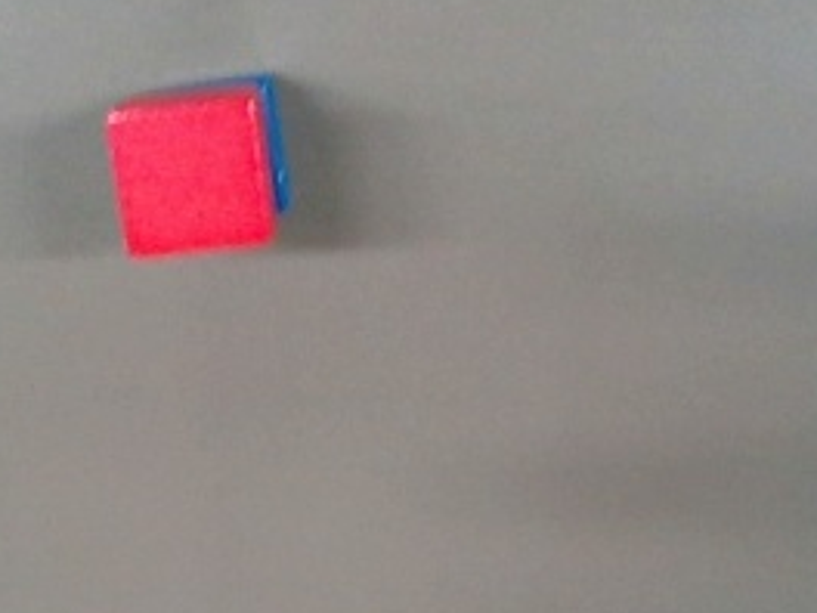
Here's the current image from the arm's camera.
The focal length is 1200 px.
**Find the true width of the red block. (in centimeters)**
approximately 5.3 centimeters

